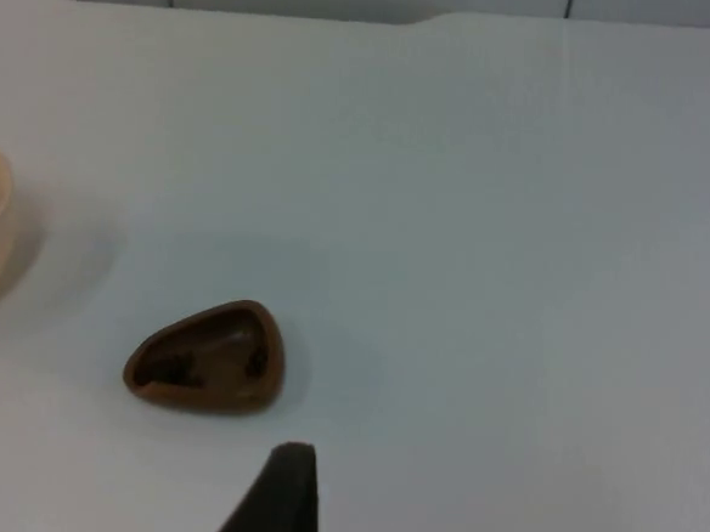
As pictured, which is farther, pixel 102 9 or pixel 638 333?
pixel 102 9

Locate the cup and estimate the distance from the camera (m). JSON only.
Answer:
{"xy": [209, 357], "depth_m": 0.460}

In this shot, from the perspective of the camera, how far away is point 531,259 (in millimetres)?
522

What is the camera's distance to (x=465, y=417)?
1.438 feet

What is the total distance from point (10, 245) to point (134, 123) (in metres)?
0.186

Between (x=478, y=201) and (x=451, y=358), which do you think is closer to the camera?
(x=451, y=358)

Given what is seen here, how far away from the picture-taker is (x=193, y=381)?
0.449 m

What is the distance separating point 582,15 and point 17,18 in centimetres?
55.0

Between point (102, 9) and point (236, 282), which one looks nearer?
point (236, 282)

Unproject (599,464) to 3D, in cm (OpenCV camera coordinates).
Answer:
(13.8, 11.2, 41.7)

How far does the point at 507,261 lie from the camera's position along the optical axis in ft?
1.710

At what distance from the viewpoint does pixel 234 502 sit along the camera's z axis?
40.4 centimetres

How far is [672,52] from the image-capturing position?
69.0 cm

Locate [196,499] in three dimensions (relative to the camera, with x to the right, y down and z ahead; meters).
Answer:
(-0.087, 0.129, 0.405)

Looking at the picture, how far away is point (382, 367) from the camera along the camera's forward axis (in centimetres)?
46.3

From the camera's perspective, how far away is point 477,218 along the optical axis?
55.0cm

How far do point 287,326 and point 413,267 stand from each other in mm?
99

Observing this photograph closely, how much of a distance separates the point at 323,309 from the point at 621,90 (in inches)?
13.67
